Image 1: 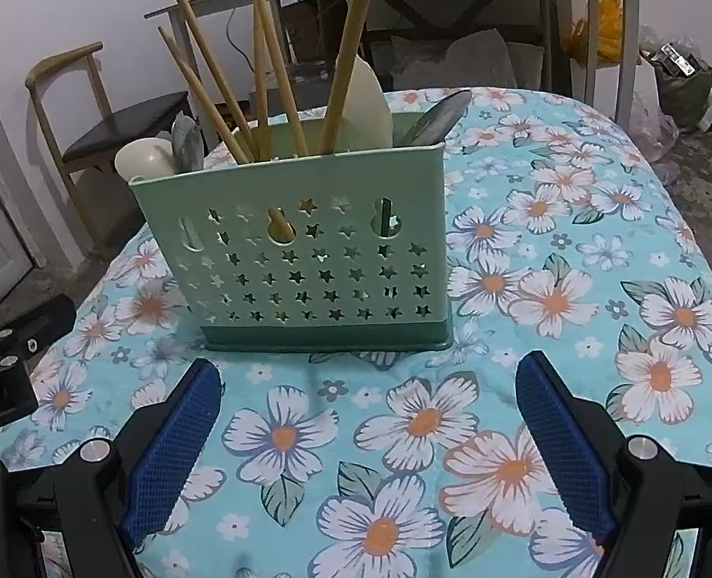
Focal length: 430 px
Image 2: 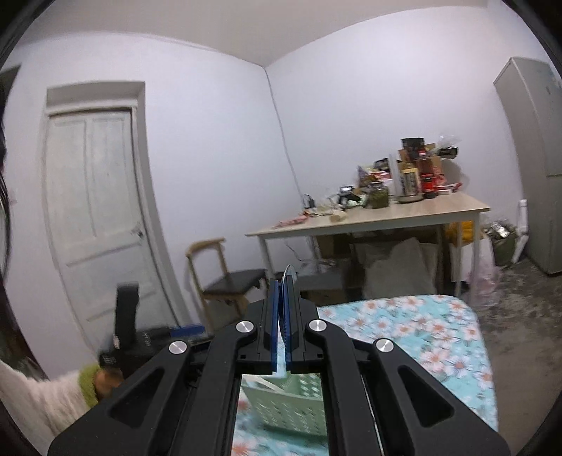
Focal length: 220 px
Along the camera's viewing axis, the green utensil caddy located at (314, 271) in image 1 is 0.257 meters out.
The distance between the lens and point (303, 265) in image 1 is 0.255 meters.
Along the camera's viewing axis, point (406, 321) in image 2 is 0.464 meters out.
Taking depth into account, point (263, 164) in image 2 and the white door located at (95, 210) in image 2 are 1.671 meters apart.
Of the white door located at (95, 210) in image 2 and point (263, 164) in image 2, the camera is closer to the white door located at (95, 210) in image 2.
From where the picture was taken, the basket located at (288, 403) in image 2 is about 0.234 meters away.
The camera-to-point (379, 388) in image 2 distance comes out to 0.051 meters.
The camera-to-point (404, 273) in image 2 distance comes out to 1.210 meters.
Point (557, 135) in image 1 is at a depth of 0.466 meters.
